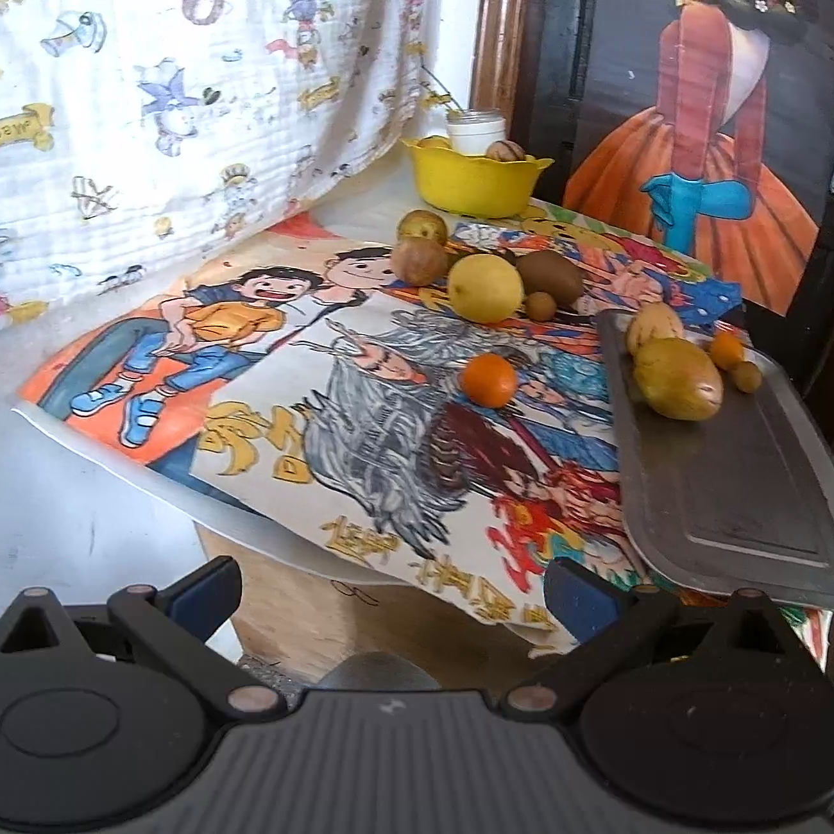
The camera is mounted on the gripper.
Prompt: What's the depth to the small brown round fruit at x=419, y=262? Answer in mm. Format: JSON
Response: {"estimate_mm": 378}

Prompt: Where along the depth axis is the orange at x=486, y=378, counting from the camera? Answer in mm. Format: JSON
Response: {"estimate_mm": 262}

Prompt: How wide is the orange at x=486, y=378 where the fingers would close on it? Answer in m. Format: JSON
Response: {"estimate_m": 0.032}

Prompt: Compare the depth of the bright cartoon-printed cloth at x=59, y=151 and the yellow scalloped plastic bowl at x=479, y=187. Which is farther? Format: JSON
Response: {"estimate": "yellow scalloped plastic bowl"}

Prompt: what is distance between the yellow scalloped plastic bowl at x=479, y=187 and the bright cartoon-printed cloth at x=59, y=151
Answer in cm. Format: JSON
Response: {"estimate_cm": 50.9}

